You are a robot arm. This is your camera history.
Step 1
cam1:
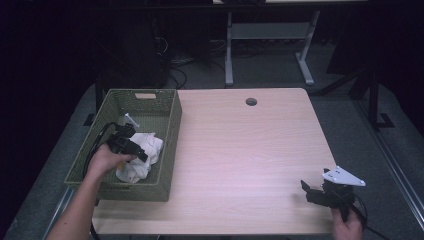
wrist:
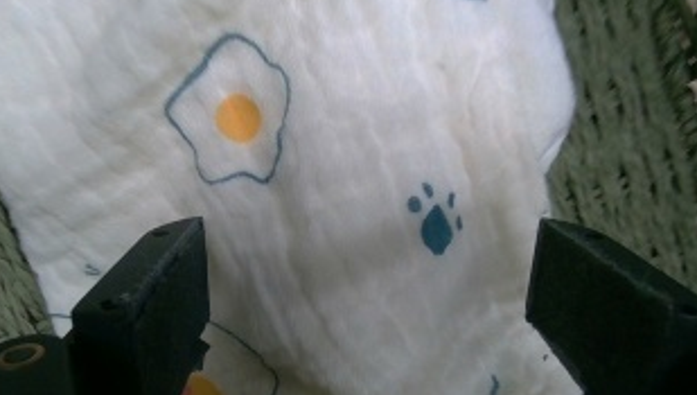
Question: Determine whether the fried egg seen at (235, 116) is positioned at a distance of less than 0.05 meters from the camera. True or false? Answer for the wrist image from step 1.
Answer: false

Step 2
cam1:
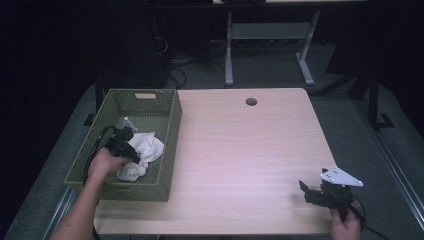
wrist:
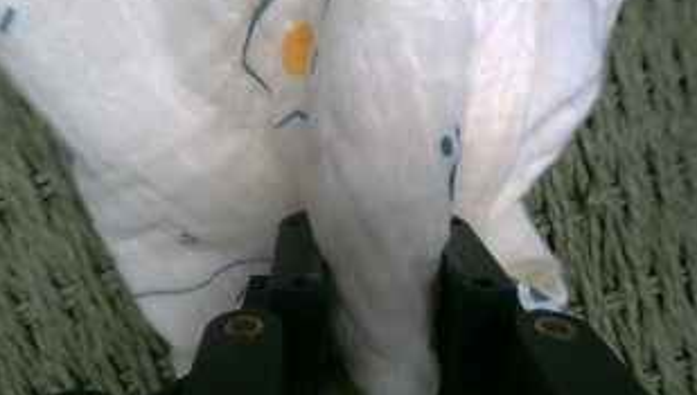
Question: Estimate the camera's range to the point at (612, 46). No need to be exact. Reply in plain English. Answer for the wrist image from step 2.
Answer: Somewhere near 0.13 meters.

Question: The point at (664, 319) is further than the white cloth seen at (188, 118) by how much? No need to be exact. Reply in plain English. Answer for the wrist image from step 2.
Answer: It's 0.05 meters deeper.

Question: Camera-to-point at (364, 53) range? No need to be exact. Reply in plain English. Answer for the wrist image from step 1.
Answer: Around 0.10 meters.

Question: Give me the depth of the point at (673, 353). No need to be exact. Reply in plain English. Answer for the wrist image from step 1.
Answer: Somewhere near 0.06 meters.

